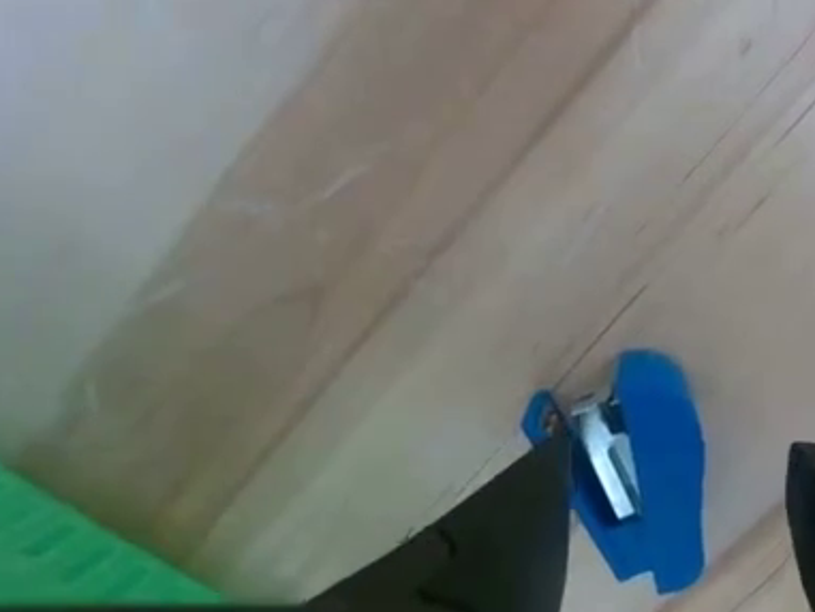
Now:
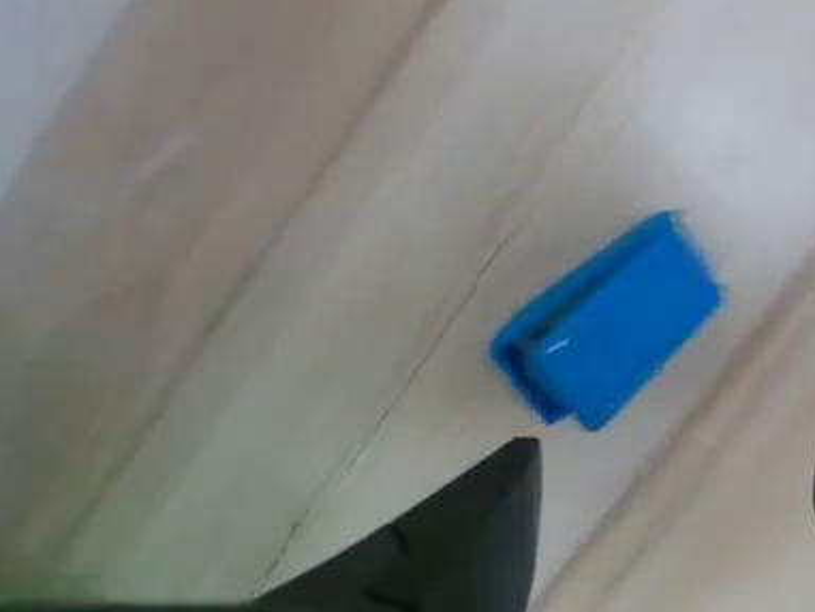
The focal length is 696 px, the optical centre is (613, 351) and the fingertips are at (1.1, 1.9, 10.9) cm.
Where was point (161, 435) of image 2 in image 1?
[306, 431]
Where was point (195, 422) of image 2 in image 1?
[336, 424]
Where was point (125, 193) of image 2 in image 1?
[308, 207]
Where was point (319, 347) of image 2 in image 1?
[455, 370]
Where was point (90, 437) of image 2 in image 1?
[246, 425]
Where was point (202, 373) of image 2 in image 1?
[348, 380]
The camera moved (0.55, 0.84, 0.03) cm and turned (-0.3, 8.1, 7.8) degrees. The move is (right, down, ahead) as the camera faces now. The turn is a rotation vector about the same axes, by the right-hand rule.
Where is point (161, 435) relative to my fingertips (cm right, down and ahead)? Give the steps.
Same point in image 1: (306, 431)
Lens distortion: small
With the camera's turn undone = (306, 431) rotated by (0.3, -8.1, -7.8) degrees = (195, 484)
Parallax in y = 484 - 435 = 49 px
Pixels from centre = 484 - 351 = 133 px
Depth = (focal length · move down - pixels from centre · move ahead) / parallax = (696 · 0.84 - 133 · 0.03) / 49 = (584.64 - 3.99) / 49 = 580.65 / 49 = 11.8 cm
Right of the camera = (x - centre x) · depth / focal length = (161 - 613) · 11.8 / 696 = -7.7 cm
Down from the camera = (y - centre y) · depth / focal length = (435 - 351) · 11.8 / 696 = 1.4 cm
From the fingertips = (right, down, depth) - fingertips = (-7.7, 1.4, 11.8) - (1.1, 1.9, 10.9) = (-8.8, -0.5, 0.9) cm
Is that point where the fingertips would close? no
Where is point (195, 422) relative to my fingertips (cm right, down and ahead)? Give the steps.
Same point in image 1: (336, 424)
Lens distortion: small
With the camera's turn undone = (336, 424) rotated by (0.3, -8.1, -7.8) degrees = (228, 472)
Parallax in y = 472 - 422 = 50 px
Pixels from centre = 472 - 351 = 121 px
Depth = (focal length · move down - pixels from centre · move ahead) / parallax = (696 · 0.84 - 121 · 0.03) / 50 = (584.64 - 3.63) / 50 = 581.01 / 50 = 11.6 cm
Right of the camera = (x - centre x) · depth / focal length = (195 - 613) · 11.6 / 696 = -7.0 cm
Down from the camera = (y - centre y) · depth / focal length = (422 - 351) · 11.6 / 696 = 1.2 cm
From the fingertips = (right, down, depth) - fingertips = (-7.0, 1.2, 11.6) - (1.1, 1.9, 10.9) = (-8.1, -0.7, 0.7) cm
Is that point where the fingertips would close? no
